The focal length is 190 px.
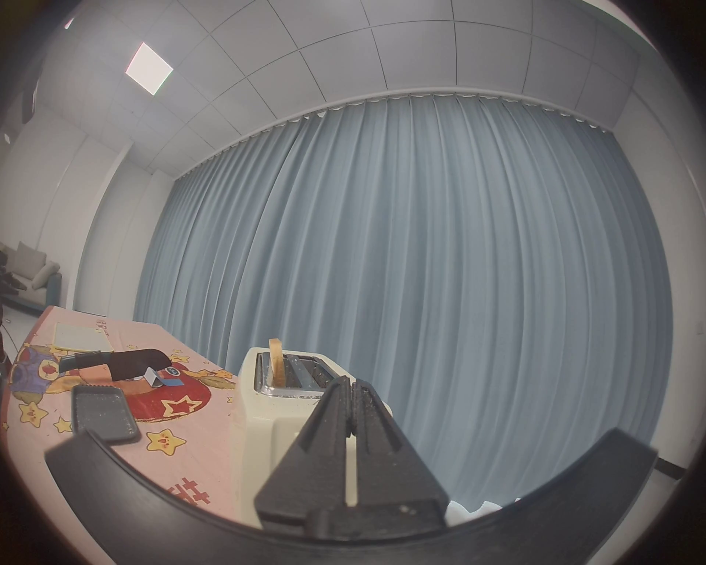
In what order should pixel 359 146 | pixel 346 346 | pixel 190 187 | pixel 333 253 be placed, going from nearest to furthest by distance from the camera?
pixel 346 346, pixel 333 253, pixel 359 146, pixel 190 187

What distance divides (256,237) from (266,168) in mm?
769

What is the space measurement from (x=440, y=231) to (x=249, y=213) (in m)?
1.413

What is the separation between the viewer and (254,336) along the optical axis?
107.0 centimetres

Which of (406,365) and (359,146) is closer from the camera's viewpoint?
(406,365)

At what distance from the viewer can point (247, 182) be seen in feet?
5.037

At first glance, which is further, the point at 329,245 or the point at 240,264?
the point at 240,264

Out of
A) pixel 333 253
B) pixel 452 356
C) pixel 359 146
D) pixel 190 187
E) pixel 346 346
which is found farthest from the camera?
pixel 190 187

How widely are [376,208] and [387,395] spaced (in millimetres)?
984

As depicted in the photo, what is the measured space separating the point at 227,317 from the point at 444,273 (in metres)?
1.379

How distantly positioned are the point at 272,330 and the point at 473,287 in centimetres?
112.3

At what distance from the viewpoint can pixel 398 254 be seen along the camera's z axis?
37.71 inches

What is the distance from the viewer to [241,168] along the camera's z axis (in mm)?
1662

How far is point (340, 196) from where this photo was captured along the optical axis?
1.123 metres

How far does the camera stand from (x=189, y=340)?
1.315 metres

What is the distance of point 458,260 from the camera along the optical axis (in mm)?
859

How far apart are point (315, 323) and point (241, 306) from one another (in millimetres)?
550

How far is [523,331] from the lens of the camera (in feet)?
2.261

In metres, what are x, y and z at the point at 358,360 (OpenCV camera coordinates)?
(0.027, 0.387, 0.897)

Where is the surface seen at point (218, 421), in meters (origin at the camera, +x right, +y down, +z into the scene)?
(-0.243, 0.252, 0.251)

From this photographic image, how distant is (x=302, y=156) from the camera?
1416 mm

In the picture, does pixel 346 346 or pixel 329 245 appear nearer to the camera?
pixel 346 346

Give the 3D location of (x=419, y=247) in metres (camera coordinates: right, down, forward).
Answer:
(0.335, -0.174, 0.929)
